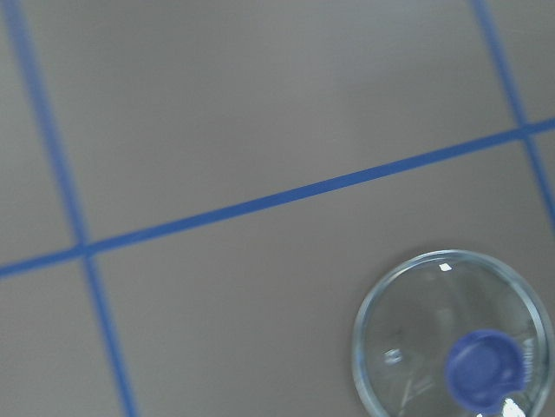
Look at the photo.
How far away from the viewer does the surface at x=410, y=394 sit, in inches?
13.6 in
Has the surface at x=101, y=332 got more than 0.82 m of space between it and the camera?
no
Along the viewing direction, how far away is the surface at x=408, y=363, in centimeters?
34.7 cm
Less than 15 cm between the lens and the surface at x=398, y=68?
no
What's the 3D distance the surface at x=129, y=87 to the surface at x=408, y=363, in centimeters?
33.8 cm
